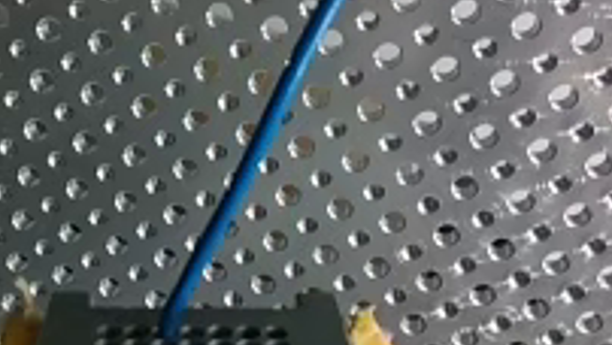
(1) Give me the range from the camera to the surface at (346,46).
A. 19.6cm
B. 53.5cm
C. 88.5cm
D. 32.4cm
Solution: D
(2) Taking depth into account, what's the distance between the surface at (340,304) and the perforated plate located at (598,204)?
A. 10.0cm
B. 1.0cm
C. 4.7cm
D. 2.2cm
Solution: A
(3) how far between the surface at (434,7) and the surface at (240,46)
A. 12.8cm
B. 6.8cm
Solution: B
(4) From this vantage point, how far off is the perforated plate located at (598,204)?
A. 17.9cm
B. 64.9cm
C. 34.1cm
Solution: C
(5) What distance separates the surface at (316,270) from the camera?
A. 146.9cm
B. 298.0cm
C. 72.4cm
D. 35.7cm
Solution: D
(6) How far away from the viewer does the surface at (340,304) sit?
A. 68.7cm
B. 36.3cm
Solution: B
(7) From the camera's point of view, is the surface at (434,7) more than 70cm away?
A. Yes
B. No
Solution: B
